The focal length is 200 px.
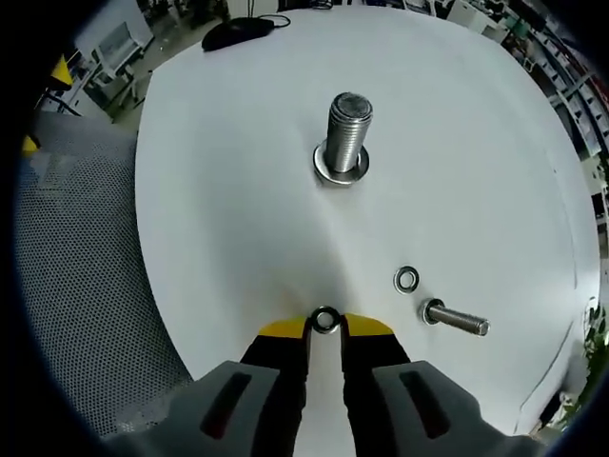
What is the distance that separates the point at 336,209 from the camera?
13.6 centimetres

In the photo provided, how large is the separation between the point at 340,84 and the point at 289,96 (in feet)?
0.167

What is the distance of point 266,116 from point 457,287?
0.211 metres

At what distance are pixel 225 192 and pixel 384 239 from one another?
0.395 ft

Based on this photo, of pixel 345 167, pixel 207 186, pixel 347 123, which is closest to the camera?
pixel 347 123

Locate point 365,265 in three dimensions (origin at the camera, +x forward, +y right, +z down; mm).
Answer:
(129, 33, 25)

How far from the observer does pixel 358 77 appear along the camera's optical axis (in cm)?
16.0

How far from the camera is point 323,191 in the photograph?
13.8 cm

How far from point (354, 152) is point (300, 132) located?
64 mm

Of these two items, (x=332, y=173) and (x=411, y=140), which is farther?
(x=411, y=140)

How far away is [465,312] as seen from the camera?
0.397 ft

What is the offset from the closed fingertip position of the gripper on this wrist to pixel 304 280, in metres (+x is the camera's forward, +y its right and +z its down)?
(0.000, -0.019, -0.021)

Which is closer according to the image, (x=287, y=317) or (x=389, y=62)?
(x=287, y=317)

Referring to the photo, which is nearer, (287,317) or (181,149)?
(287,317)

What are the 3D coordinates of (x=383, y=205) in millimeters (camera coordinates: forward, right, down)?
(136, 48, -16)

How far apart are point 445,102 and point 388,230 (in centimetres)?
17.3

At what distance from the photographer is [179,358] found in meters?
0.115

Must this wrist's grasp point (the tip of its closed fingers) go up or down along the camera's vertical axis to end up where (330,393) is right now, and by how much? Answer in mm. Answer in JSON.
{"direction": "down", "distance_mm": 68}

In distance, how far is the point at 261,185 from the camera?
0.139 m

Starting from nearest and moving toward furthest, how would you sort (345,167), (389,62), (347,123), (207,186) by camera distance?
(347,123) < (345,167) < (207,186) < (389,62)

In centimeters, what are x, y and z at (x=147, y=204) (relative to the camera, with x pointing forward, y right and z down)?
(13.9, -15.8, -2.2)

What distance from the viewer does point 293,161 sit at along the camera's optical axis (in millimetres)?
142

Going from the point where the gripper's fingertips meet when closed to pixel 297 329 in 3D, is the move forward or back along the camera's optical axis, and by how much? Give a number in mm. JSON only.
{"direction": "back", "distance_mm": 40}

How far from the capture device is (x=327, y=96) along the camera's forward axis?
0.154m

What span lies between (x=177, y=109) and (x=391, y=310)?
285 mm

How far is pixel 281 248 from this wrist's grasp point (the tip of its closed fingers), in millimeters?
55

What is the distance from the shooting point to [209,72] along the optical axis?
0.549ft
